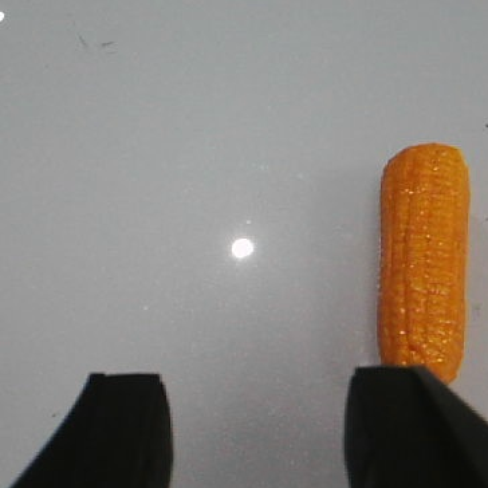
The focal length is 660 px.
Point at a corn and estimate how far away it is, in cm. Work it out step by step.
Location: (424, 183)
Edges: (381, 261), (465, 263)
Apparent size = √((465 − 381)² + (263 − 261)²) = 84 px
Actual size ≈ 3.8 cm
Depth = focal length × actual size ÷ apparent size = 660 × 3.8 ÷ 84 = 29.9 cm
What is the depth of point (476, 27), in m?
0.426
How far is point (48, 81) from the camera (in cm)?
48.6
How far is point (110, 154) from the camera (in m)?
0.434
